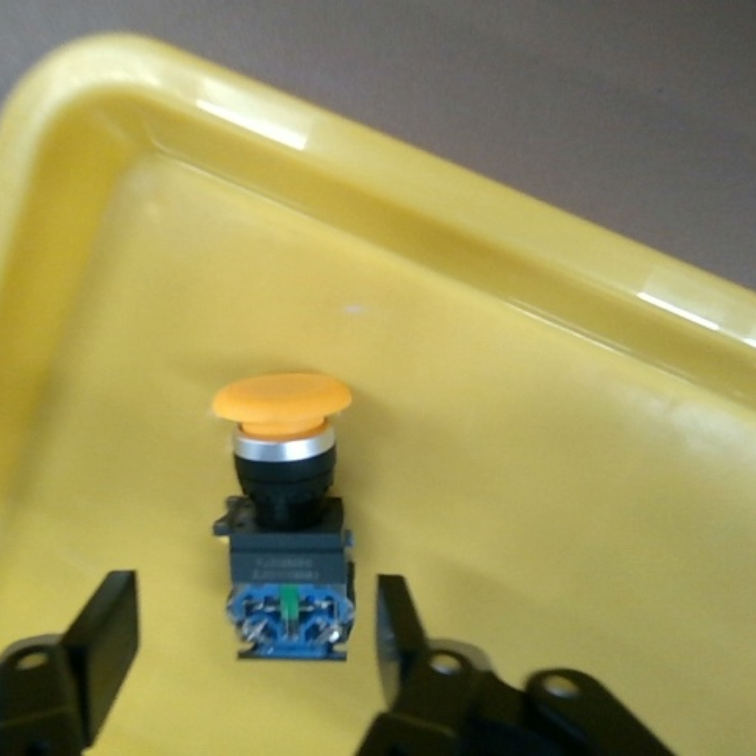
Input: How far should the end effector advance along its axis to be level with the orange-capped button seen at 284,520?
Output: 1.2 centimetres
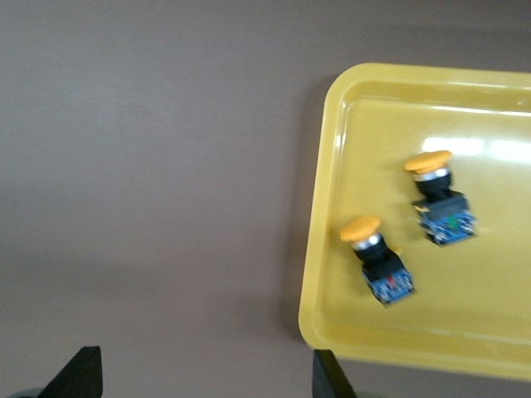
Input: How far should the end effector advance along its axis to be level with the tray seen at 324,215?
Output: 15.8 centimetres
